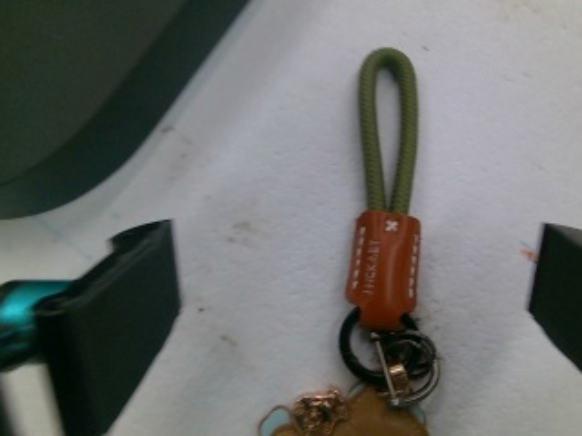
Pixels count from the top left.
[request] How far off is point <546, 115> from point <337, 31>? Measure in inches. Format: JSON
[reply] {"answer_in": 3.6}
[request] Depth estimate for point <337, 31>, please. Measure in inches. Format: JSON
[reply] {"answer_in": 6.6}
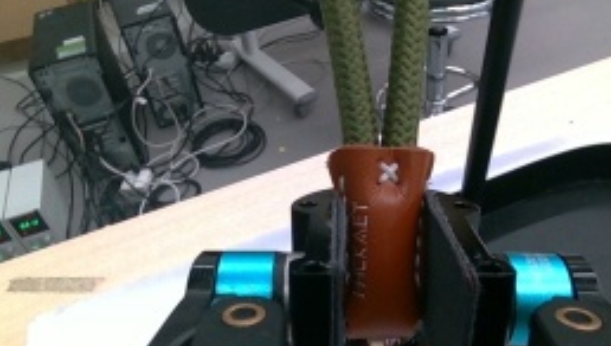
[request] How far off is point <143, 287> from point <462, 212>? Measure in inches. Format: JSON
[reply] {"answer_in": 10.3}
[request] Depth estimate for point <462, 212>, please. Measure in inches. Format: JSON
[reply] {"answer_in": 3.6}
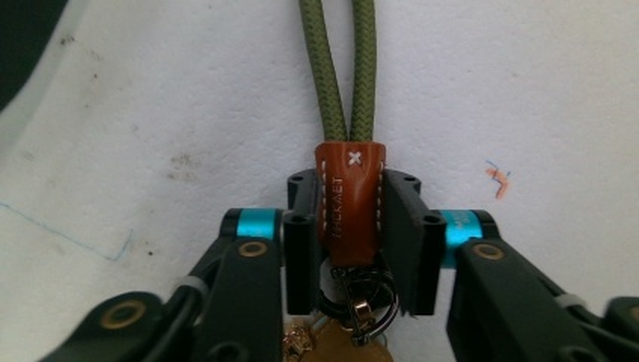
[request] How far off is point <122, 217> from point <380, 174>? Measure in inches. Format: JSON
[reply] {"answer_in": 3.5}
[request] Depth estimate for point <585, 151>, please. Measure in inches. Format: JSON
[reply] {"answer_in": 4.4}
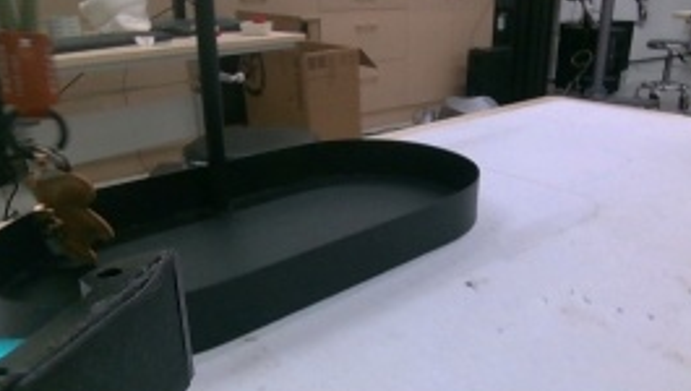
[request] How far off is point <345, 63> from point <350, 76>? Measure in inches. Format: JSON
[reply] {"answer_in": 2.6}
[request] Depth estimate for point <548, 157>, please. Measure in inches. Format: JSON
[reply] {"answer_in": 20.5}
